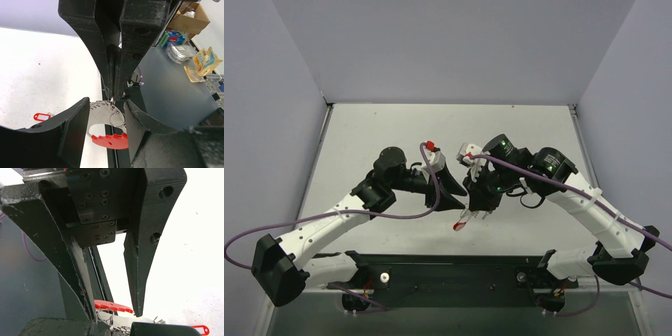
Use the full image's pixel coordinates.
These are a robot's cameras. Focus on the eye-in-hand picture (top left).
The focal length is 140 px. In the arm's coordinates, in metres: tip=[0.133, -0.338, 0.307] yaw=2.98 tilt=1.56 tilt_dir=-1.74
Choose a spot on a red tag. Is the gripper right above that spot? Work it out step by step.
Red tag: at (42, 116)
Where the gripper would land: (106, 101)
Gap right in the picture ≈ -0.141 m
Gap up in the picture ≈ 0.099 m, after correcting for the viewing angle (in raw pixels, the point is below the landing spot)
Picture right, in the arm's axes = (cos(yaw), sin(yaw)) = (cos(2.98), sin(2.98)) = (-0.987, 0.161)
Picture up, in the arm's axes = (-sin(yaw), cos(yaw)) = (-0.161, -0.987)
Move = gap right · picture right + gap up · picture up = -0.141 · (-0.987, 0.161) + 0.099 · (-0.161, -0.987) = (0.123, -0.120) m
Goal = tip + move = (0.133, -0.338) + (0.123, -0.120) = (0.256, -0.458) m
Length of the move = √(0.123² + (-0.120)²) = 0.172 m
Lined up (within 0.02 m)? 0.172 ≥ 0.02, so no
